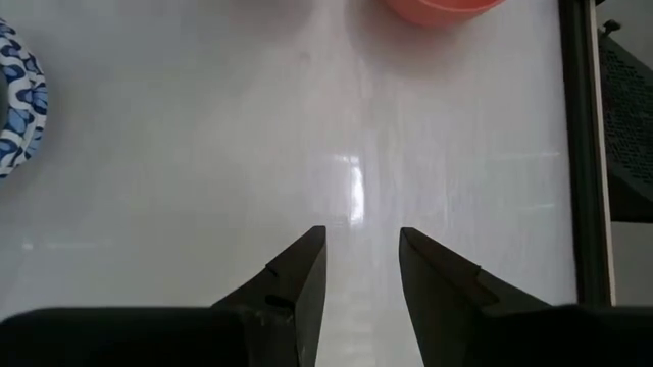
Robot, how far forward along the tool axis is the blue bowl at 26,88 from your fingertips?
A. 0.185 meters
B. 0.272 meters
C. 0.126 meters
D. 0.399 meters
A.

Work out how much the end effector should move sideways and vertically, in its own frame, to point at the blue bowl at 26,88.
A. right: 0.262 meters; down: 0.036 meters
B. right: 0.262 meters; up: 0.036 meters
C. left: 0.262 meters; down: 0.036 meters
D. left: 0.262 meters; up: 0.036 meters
D.

